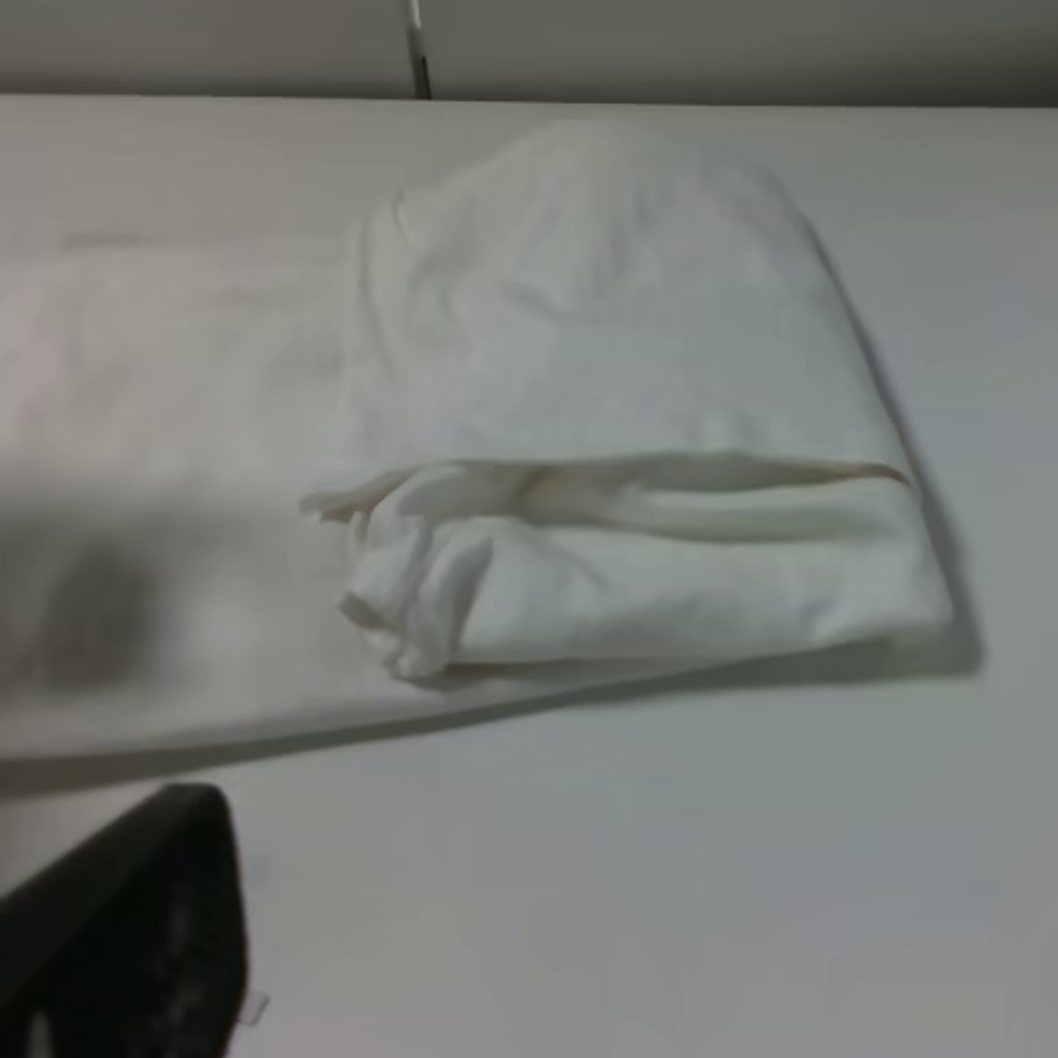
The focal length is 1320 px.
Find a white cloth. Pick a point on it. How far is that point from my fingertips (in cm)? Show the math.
Where the fingertips would meet: at (752, 878), depth ≈ 12.0 cm
White cloth: at (620, 450), depth ≈ 46.4 cm
Forward = object depth - fingertip depth = 46.4 - 12.0 = 34.4 cm
Right of the fingertips ≈ -3.3 cm
Down from the fingertips ≈ -6.1 cm
Total distance = sqrt(forward^2 + right^2 + down^2) = sqrt(34.4^2 + (-3.3)^2 + (-6.1)^2) = 35.1 cm
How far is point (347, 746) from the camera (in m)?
0.421
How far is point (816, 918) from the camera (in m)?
0.381
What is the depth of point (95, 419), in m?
0.499
